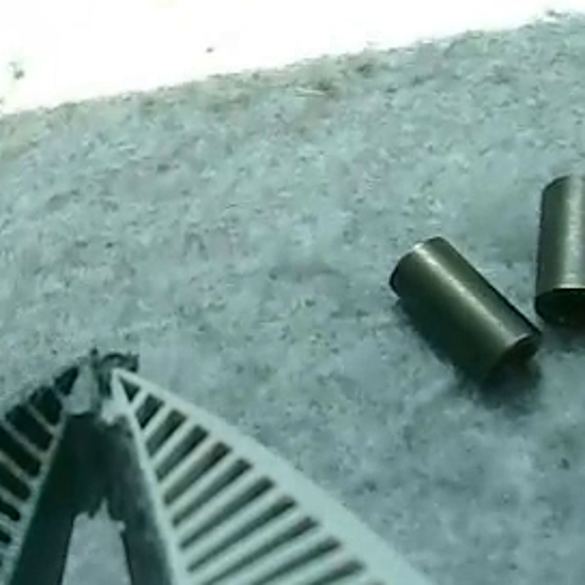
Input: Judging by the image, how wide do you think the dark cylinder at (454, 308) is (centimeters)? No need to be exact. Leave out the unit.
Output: 2
